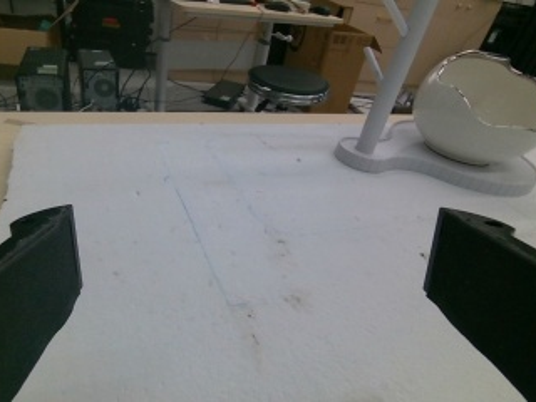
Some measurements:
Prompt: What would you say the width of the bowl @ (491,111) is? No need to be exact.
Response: 13 cm

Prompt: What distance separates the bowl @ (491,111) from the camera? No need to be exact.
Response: 43 cm

